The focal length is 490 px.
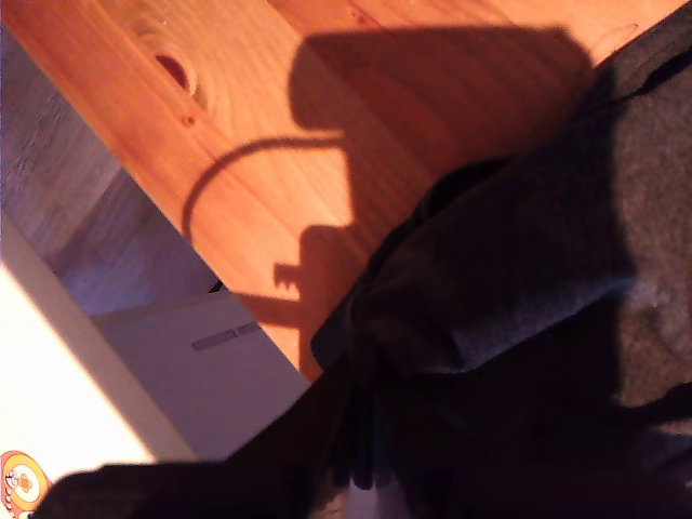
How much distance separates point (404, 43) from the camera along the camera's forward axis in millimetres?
159

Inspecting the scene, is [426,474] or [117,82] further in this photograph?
[117,82]

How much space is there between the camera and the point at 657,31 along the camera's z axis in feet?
0.44

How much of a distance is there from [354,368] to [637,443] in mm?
97

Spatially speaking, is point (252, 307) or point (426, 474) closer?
point (426, 474)

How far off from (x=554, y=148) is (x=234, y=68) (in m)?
0.12

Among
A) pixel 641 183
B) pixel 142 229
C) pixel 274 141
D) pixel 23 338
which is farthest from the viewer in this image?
pixel 142 229

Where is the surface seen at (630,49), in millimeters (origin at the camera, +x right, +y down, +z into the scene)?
(77, -58, 136)

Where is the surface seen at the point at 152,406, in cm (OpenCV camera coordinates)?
(-9.0, 6.6, 22.4)

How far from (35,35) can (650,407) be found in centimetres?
27.3

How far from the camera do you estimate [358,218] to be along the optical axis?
0.17 meters

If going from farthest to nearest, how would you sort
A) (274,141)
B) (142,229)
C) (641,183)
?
1. (142,229)
2. (274,141)
3. (641,183)

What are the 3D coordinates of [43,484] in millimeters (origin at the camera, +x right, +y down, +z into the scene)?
(-138, 101, 220)

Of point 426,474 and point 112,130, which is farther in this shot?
point 112,130

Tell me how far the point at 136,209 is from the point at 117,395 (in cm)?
105.1

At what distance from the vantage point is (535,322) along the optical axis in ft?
0.47

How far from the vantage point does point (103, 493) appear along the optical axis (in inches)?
2.10

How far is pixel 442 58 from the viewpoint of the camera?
15.6 centimetres

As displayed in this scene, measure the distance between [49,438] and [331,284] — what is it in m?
0.15

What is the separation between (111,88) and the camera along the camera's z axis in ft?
0.66

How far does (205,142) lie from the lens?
18.9 centimetres

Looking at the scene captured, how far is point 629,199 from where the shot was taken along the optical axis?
139mm
